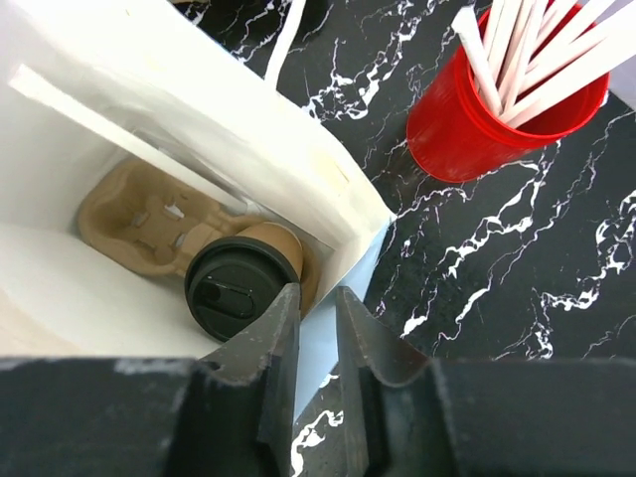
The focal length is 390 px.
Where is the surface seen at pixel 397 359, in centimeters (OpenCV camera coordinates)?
(1.5, 2.4, 8.0)

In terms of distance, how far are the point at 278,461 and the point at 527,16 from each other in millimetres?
324

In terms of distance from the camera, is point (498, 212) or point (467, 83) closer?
point (467, 83)

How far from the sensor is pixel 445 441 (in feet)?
0.100

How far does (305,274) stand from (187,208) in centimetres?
13.3

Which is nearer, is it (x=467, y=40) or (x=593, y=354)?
(x=467, y=40)

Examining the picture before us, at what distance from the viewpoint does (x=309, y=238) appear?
358 millimetres

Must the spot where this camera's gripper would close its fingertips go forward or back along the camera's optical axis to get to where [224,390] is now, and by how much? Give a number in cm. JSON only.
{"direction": "back", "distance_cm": 10.6}

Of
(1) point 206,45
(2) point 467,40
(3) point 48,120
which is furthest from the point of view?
(3) point 48,120

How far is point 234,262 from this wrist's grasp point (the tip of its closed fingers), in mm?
134

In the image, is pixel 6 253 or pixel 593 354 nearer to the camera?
pixel 6 253

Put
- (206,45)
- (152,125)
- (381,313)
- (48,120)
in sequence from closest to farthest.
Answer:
(206,45), (48,120), (152,125), (381,313)

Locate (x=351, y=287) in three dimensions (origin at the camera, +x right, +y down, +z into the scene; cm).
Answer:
(1.1, 1.8, 15.3)

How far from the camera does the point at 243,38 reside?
0.413 m

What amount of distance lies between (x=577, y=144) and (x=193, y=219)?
42.0cm

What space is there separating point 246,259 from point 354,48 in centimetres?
28.1

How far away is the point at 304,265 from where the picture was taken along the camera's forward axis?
0.346 meters

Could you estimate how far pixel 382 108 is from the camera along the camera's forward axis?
0.418m

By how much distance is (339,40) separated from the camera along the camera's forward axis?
419 mm

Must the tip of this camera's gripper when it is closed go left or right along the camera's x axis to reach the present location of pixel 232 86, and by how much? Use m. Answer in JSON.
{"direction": "left", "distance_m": 0.035}

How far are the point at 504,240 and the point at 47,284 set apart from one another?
0.409 m

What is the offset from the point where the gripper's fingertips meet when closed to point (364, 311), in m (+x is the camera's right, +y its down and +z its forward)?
(0.014, 0.001, -0.035)

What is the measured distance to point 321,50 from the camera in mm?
417

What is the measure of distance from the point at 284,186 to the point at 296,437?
26.8cm

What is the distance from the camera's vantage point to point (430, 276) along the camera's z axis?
0.412 meters

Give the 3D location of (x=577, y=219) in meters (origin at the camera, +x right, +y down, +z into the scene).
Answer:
(0.281, -0.026, 0.424)

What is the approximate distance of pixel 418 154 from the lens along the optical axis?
402 mm
